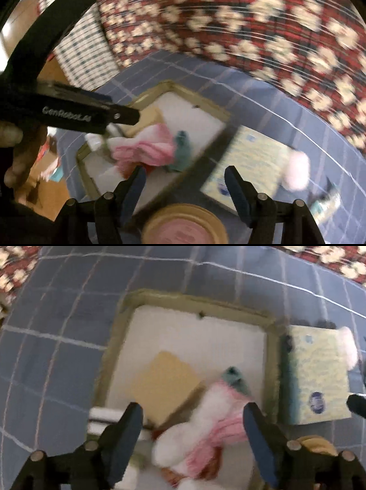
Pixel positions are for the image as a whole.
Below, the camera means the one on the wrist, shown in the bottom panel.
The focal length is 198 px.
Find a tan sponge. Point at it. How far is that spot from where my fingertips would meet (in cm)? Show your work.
Where the fingertips would meet: at (191, 407), depth ≈ 13.1 cm
Tan sponge: at (162, 383), depth ≈ 18.9 cm
Forward = object depth − fingertip depth = 18.9 − 13.1 = 5.8 cm
Right of the fingertips ≈ -2.8 cm
Down from the fingertips ≈ -0.7 cm
Total distance = √(forward² + right² + down²) = √(5.8² + (-2.8)² + (-0.7)²) = 6.5 cm
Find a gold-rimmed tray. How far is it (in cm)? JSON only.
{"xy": [197, 301], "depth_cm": 24.6}
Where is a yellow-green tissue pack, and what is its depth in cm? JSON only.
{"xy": [314, 374], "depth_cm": 20.7}
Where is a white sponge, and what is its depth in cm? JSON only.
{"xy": [103, 416], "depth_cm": 17.3}
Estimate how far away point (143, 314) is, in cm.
26.7
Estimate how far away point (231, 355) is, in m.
0.256
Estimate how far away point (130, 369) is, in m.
0.243
